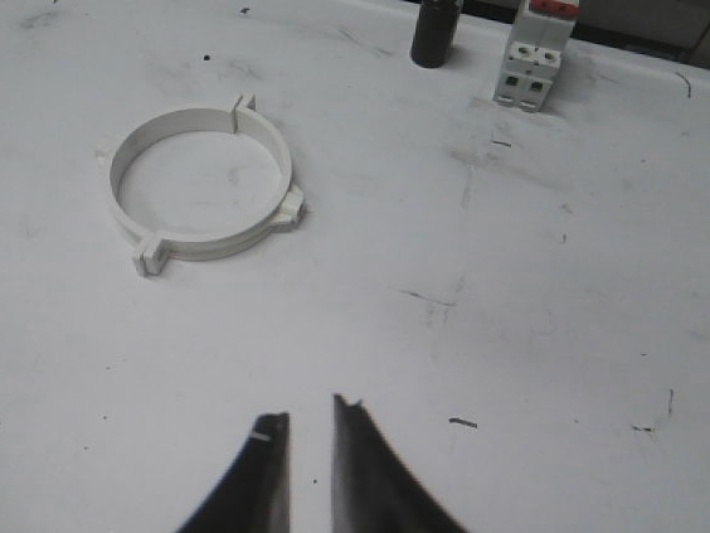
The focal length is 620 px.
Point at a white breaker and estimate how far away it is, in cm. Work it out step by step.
Position in the image: (543, 24)
Edge pixels: (508, 41), (560, 59)
Apparent size = sqrt((560 - 508)^2 + (59 - 41)^2) = 55 px
True size ≈ 3.8 cm
Depth = focal length * true size / apparent size = 620 * 3.8 / 55 = 42.8 cm
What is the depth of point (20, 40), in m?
0.49
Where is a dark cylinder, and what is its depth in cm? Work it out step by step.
Position in the image: (437, 22)
Edge pixels: (415, 28), (452, 36)
Apparent size = sqrt((452 - 415)^2 + (36 - 28)^2) = 38 px
True size ≈ 2.8 cm
Depth = focal length * true size / apparent size = 620 * 2.8 / 38 = 45.7 cm
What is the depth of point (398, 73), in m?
0.48
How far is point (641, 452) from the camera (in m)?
0.34
